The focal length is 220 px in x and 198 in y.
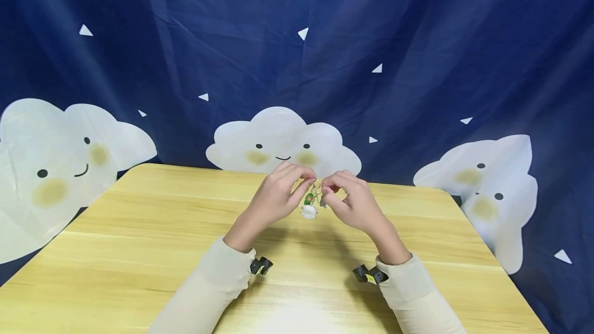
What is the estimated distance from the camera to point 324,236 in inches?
20.87

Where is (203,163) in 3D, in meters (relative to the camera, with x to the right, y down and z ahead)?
(-0.294, -0.010, 0.669)

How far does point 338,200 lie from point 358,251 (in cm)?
22.4

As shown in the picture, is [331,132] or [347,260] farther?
[331,132]

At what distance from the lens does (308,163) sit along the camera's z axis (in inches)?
25.68

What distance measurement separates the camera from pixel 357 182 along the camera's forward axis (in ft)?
1.154

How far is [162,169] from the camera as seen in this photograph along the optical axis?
2.199 feet

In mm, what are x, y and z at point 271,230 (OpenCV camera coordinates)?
(-69, 174, 535)

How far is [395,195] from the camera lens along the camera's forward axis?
655 millimetres

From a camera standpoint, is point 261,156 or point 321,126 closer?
point 321,126

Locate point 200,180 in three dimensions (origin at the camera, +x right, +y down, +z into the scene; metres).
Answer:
(-0.297, 0.047, 0.654)

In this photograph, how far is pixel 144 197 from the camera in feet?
1.923

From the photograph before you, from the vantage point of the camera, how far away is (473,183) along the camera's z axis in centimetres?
65.1

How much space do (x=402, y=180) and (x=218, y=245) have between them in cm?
58.4

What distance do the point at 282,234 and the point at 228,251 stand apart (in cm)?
21.6

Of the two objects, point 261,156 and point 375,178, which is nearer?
point 261,156

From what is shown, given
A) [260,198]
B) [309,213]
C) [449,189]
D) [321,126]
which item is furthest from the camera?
[449,189]

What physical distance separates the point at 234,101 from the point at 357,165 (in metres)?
0.390

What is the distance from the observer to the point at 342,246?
0.509 metres

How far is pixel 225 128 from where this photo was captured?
55.5 centimetres

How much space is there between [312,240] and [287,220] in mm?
87

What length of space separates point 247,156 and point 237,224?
0.313 m

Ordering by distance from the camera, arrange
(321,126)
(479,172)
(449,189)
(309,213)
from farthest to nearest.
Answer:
1. (449,189)
2. (479,172)
3. (321,126)
4. (309,213)
